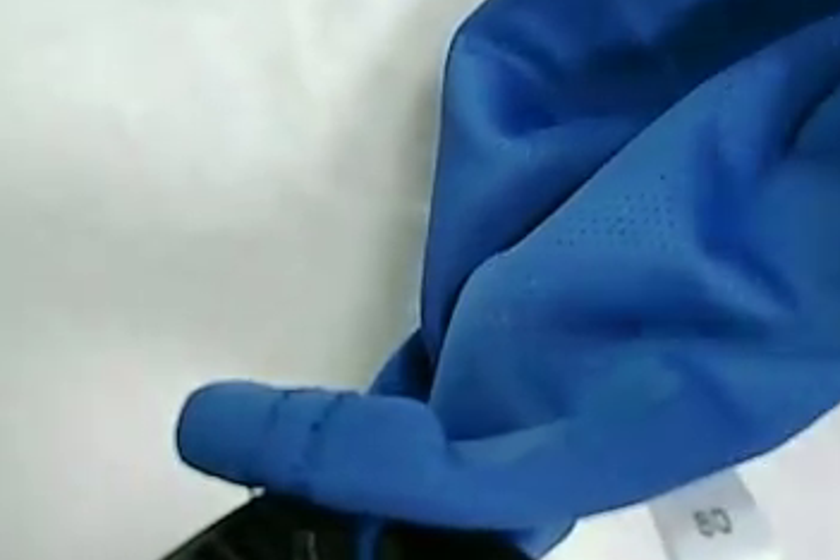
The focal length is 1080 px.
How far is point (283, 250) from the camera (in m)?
0.198
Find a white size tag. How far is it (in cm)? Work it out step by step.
Position in the image: (711, 525)
Endpoints: (668, 551), (765, 515)
Size in pixels = sqrt((765 - 668)^2 + (551 - 515)^2) = 103 px
Real size ≈ 1.9 cm
Depth = focal length * real size / size in pixels = 1080 * 1.9 / 103 = 19.9 cm
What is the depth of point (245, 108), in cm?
19.1
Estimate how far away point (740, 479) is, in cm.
20.1
